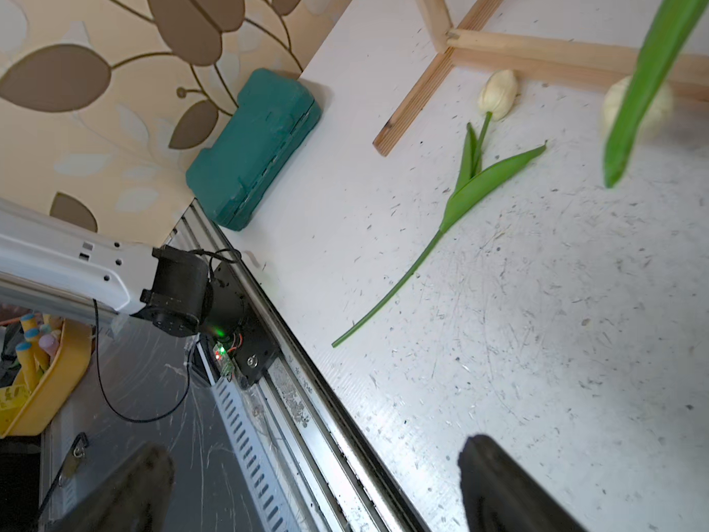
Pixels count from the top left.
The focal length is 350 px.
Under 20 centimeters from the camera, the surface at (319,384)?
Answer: No
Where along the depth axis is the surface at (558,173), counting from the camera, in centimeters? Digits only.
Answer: 33.3
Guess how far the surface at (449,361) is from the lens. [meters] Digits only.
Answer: 0.321
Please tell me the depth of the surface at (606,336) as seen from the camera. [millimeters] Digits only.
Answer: 276
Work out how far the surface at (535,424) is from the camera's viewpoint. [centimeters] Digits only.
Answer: 27.7
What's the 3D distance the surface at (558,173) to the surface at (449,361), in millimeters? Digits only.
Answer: 182
